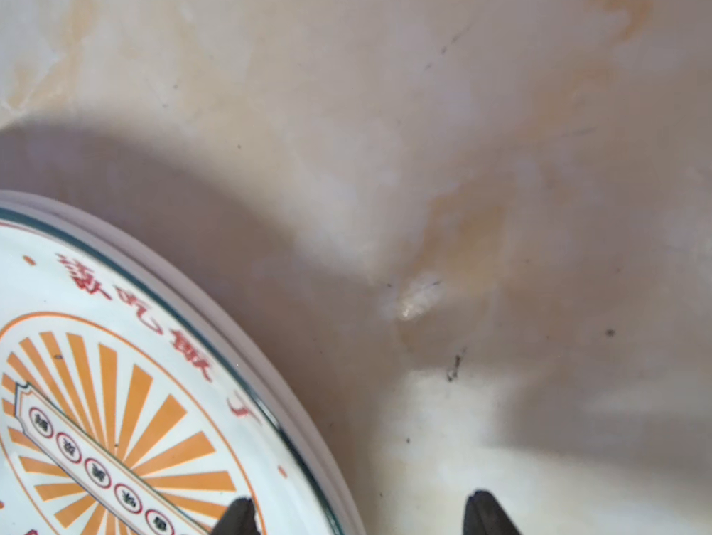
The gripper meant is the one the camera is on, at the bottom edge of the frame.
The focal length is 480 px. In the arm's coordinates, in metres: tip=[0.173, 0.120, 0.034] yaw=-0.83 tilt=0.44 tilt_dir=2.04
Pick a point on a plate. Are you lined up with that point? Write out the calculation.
Plate: at (87, 426)
Spot straight below the gripper: (400, 434)
Gap right in the image ≈ -0.100 m
Gap up in the image ≈ -0.022 m
Image right, in the arm's axes = (cos(yaw), sin(yaw)) = (cos(-0.83), sin(-0.83)) = (0.675, -0.738)
Image up, in the arm's axes = (-sin(yaw), cos(yaw)) = (0.738, 0.675)
Move = gap right × image right + gap up × image up = -0.100 × (0.675, -0.738) + (-0.022) × (0.738, 0.675) = (-0.084, 0.059) m
New position = tip + move = (0.173, 0.120) + (-0.084, 0.059) = (0.089, 0.179) m
Length of the move = √((-0.084)² + 0.059²) = 0.103 m
Lined up (within 0.02 m)? 0.103 ≥ 0.02, so no
